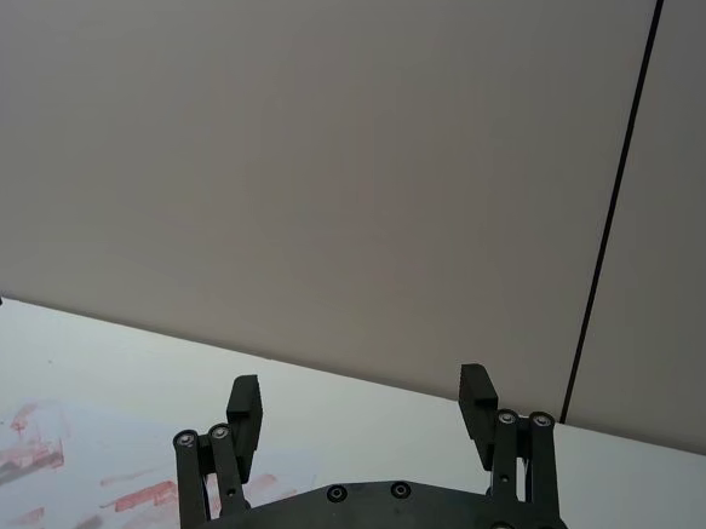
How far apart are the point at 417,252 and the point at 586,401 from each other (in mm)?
189

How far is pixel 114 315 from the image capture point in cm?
59.4

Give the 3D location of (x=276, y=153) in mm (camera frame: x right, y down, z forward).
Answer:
(-69, -102, 433)

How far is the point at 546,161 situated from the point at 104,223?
477mm

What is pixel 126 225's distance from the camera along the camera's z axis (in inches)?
21.21

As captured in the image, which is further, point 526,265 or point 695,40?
point 526,265

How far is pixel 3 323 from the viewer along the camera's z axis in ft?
1.780

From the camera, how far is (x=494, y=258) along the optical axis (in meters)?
0.389

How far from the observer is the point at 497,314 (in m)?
0.404

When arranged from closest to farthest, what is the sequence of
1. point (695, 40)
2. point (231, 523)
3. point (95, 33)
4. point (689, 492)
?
point (231, 523)
point (695, 40)
point (689, 492)
point (95, 33)

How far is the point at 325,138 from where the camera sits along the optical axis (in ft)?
1.348

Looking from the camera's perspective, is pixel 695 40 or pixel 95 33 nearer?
pixel 695 40

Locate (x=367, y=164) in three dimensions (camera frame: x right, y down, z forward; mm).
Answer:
(12, -85, 404)

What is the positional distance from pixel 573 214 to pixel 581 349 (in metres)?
0.112

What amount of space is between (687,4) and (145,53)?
1.427 feet

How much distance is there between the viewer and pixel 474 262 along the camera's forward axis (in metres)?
0.397

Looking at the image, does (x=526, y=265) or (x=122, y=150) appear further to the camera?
(x=122, y=150)

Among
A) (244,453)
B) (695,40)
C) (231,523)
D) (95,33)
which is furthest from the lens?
(95,33)

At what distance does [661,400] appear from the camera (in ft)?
1.229

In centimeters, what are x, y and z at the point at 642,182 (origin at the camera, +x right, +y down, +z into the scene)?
(20.1, -5.7, 33.0)

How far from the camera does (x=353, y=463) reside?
37.8 centimetres

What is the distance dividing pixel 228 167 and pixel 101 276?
251 millimetres

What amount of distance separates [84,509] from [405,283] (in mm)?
300
